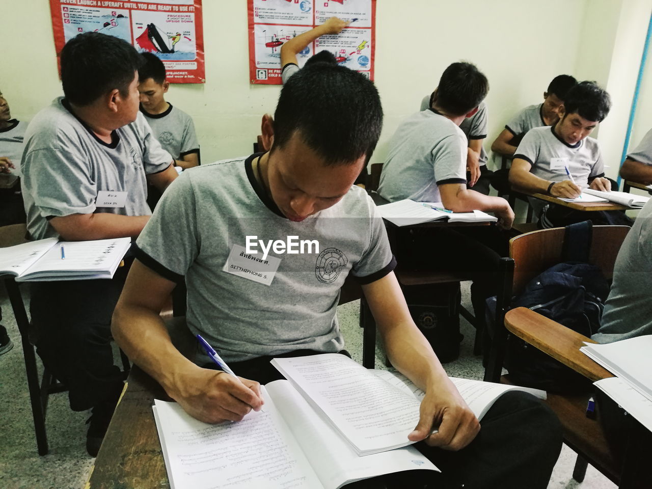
Of the open textbook near x=374, y=398 and the black trousers near x=79, y=335, the more distant from the viewpoint is the black trousers.
Of the blue ballpoint pen near x=218, y=359 and the backpack on chair near x=564, y=307, the more distant from the viewpoint is the backpack on chair.
From the image, the width of the blue ballpoint pen near x=218, y=359 is estimated at 0.01 m.
Straight-line distance, the backpack on chair near x=564, y=307 to the black shoe near x=98, y=427: 1.13 m.
